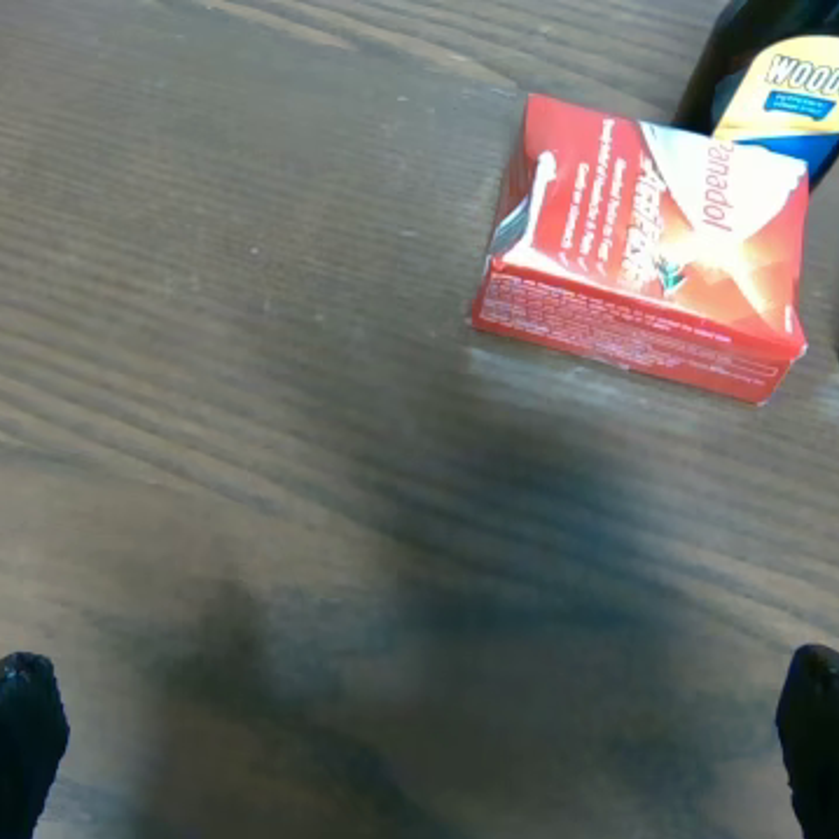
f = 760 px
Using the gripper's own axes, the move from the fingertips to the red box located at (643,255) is 6.4 cm to the right, 2.4 cm up and 12.8 cm forward.
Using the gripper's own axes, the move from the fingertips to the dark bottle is 10.8 cm to the right, 7.1 cm up and 15.4 cm forward.
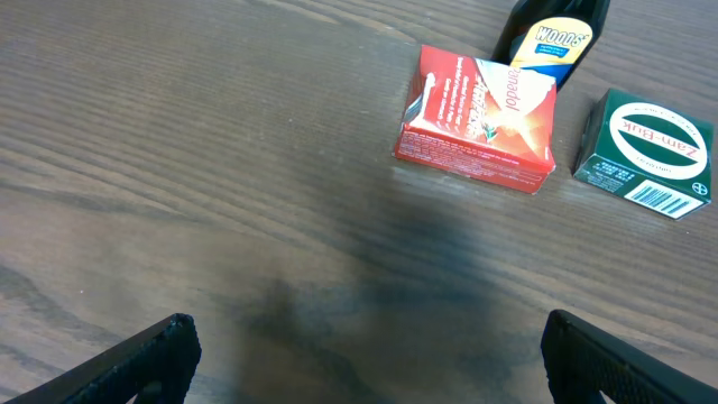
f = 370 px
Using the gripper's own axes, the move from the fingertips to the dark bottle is 10.8 cm to the right, 7.1 cm up and 15.4 cm forward.
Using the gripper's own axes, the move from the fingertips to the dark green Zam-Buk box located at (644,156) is 16.2 cm to the right, 0.5 cm up and 12.6 cm forward.
